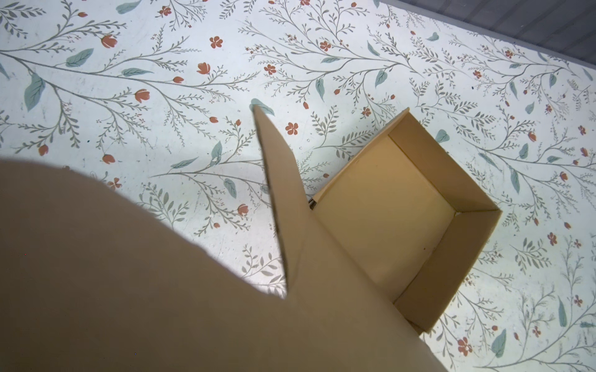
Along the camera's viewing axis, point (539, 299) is 10.8 in out.
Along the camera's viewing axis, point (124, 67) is 9.3 in out.
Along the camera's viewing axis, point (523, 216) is 11.7 in out.
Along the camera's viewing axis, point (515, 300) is 10.5 in out.
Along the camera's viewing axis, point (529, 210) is 11.9 in out.
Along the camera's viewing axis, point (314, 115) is 10.6 in out.
